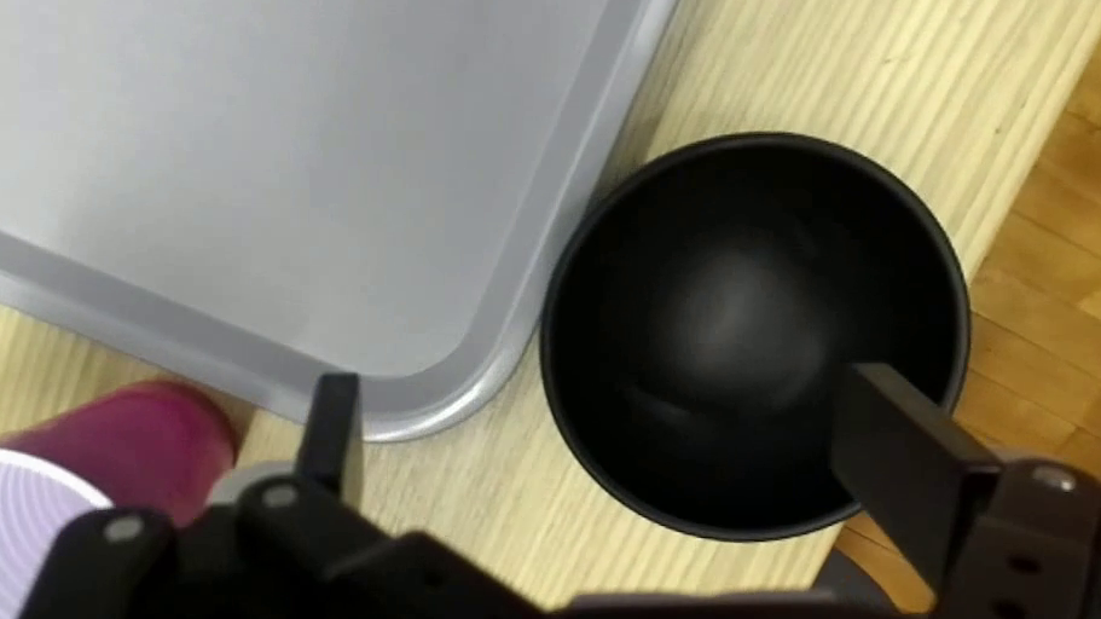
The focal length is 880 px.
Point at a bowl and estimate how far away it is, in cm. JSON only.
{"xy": [747, 301], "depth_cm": 30.7}
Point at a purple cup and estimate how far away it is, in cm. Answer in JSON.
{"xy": [149, 440], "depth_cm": 27.1}
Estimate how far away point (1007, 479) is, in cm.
11.3
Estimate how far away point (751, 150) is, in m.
0.249
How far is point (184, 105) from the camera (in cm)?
31.0
